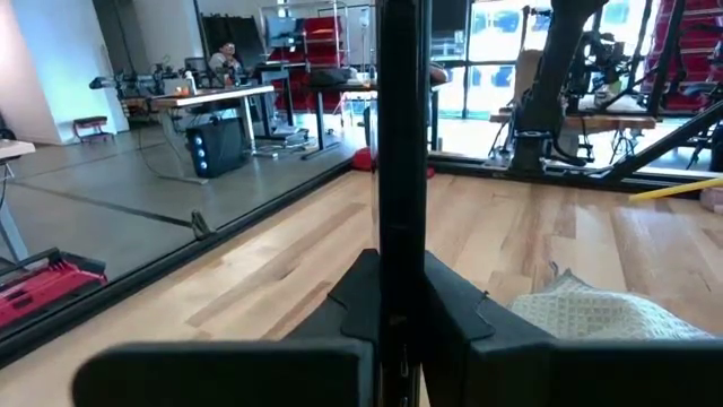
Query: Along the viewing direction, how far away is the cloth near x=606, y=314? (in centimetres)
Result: ~28.2cm.
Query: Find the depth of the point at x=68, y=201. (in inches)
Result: ~126.1in.
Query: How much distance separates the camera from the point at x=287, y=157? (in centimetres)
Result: ~397.7cm.
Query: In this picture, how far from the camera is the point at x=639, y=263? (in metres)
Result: ~0.436m.
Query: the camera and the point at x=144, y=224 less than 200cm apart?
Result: No.
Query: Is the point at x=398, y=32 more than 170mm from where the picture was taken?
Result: No.
